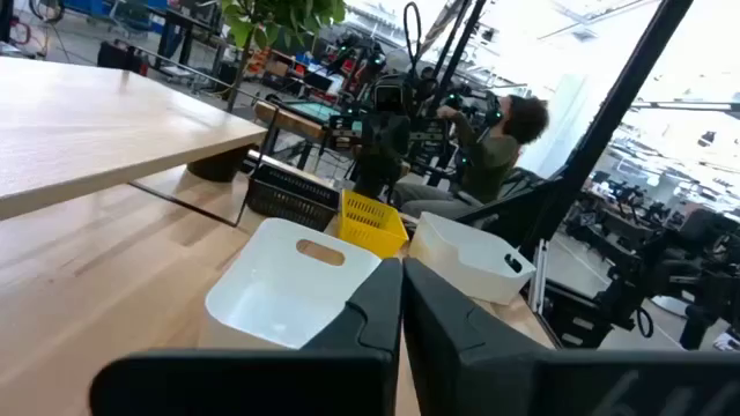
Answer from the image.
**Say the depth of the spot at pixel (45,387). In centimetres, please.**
23.8 centimeters

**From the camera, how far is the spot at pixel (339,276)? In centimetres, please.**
43.4 centimeters

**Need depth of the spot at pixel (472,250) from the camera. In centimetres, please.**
75.7 centimeters

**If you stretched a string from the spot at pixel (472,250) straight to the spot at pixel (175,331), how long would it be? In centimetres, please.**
57.4 centimeters

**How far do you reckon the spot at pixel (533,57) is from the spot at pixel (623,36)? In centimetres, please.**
82.5 centimeters

